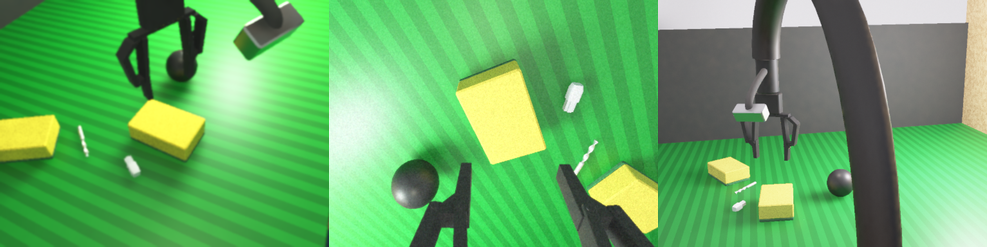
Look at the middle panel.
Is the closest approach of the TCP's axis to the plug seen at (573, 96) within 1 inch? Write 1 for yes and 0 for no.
0

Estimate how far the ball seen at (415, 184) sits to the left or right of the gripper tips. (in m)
0.108 metres to the left

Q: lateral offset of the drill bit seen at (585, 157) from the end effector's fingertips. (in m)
0.128 metres to the right

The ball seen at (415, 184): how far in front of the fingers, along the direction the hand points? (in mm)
~70 millimetres

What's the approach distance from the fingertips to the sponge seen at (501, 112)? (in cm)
~8.8 centimetres

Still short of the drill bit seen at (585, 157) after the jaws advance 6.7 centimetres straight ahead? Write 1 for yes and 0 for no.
1

